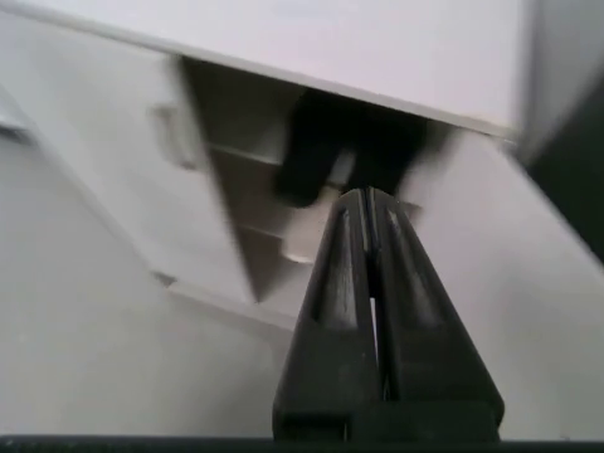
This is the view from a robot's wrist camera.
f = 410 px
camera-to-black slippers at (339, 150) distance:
0.567 m
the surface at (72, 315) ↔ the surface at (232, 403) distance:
0.490 m
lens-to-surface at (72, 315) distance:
1.126 m
